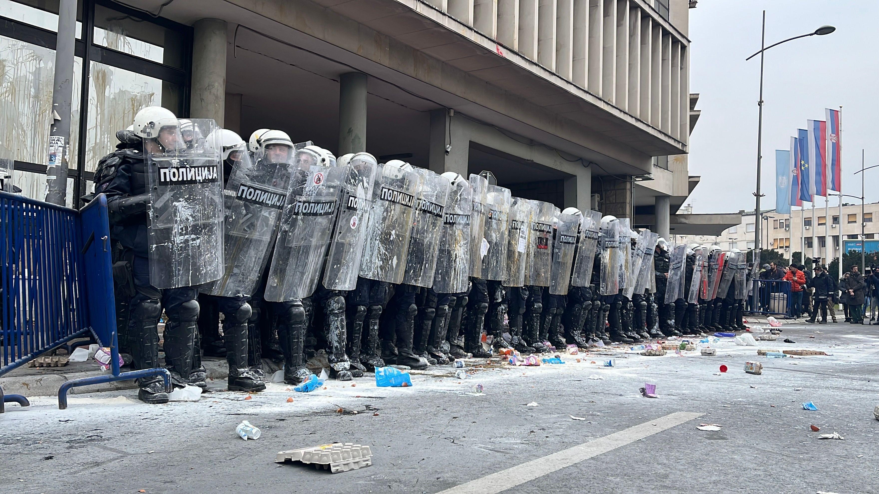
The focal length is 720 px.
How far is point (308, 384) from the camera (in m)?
6.09
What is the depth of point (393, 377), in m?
6.51
